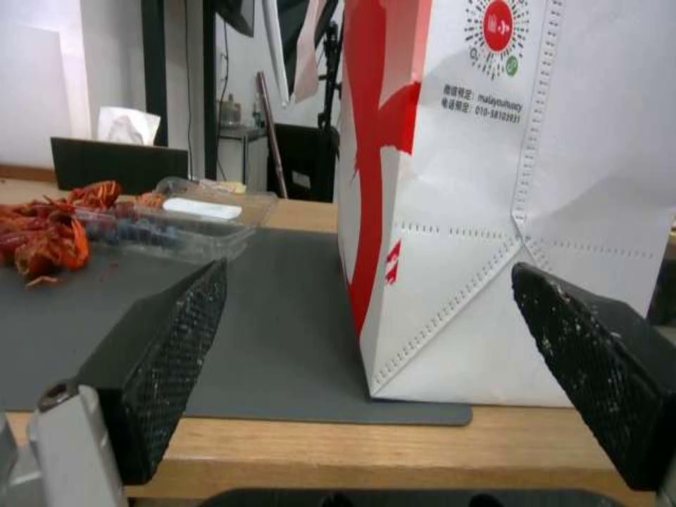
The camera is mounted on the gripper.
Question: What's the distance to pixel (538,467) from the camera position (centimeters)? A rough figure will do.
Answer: 19 cm

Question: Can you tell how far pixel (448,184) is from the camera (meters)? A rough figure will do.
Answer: 0.21 m

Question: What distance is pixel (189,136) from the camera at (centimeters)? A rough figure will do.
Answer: 125 cm

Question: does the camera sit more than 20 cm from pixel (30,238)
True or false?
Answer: True

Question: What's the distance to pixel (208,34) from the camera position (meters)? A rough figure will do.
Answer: 1.23 m

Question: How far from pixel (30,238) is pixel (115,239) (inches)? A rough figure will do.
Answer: 3 in

